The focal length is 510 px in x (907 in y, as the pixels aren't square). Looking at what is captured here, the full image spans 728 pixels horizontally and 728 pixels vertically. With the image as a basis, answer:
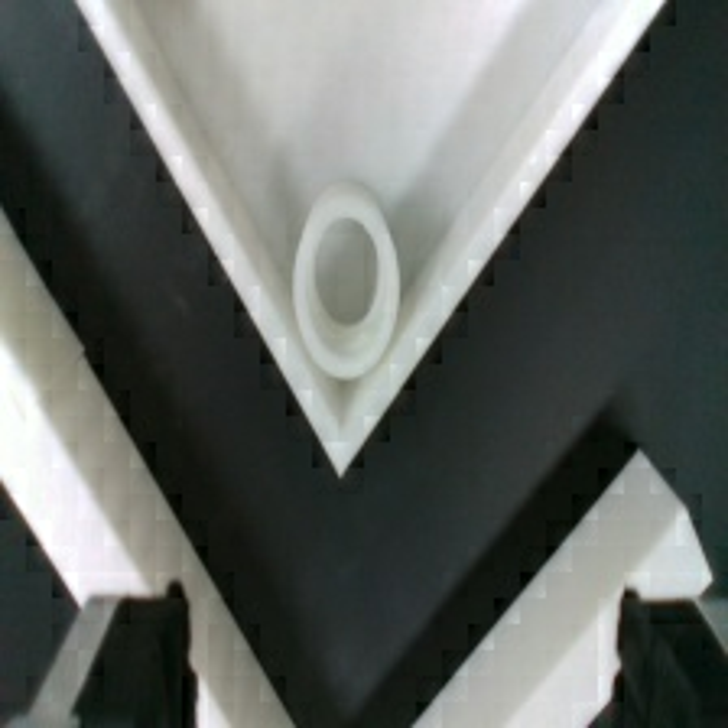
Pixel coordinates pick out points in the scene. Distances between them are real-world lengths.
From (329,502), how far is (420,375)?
0.145 ft

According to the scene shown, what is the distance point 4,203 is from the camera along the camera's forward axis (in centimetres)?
17.3

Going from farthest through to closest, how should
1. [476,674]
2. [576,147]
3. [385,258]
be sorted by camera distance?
[476,674]
[576,147]
[385,258]

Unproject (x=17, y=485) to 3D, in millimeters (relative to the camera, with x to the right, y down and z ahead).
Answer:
(-112, 23, 164)

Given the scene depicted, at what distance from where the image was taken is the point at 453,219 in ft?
0.575

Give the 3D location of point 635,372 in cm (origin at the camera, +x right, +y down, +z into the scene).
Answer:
(9.9, 0.3, 19.2)

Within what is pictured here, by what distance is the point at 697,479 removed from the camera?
200 mm

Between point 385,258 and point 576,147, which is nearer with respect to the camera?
point 385,258

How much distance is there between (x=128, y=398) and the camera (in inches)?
7.31

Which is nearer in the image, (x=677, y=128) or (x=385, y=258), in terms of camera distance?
(x=385, y=258)

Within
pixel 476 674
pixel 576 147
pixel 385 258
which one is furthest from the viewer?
pixel 476 674

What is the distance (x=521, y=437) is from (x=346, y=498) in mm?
68

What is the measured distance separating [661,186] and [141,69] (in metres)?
0.171

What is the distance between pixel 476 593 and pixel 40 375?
0.525 ft

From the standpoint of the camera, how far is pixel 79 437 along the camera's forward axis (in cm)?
16.8

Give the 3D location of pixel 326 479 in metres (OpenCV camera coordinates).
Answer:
(-0.016, 0.026, 0.194)

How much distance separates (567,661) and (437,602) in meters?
0.049

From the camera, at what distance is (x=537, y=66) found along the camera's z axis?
16.8cm

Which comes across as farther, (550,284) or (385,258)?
(550,284)

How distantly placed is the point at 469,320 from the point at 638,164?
66mm

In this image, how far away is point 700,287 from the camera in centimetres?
18.9

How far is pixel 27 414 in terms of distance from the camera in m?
0.160

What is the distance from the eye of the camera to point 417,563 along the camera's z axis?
0.660 feet
